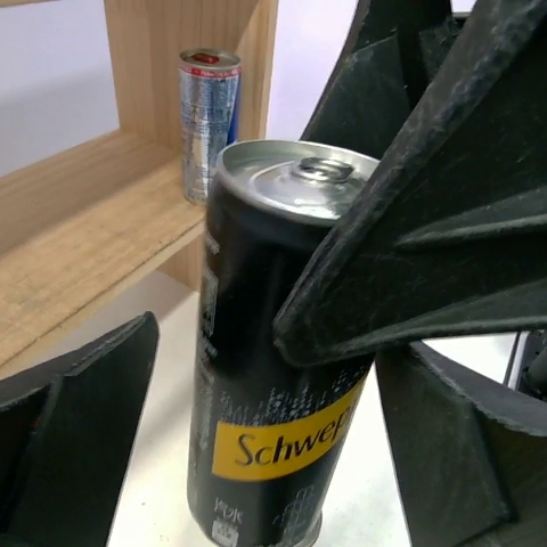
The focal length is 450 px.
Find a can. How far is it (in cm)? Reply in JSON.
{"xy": [210, 88], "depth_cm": 36.8}
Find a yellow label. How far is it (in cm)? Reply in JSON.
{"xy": [251, 452], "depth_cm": 12.9}
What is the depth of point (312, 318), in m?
0.094
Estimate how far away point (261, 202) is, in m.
0.097
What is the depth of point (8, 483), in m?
0.070
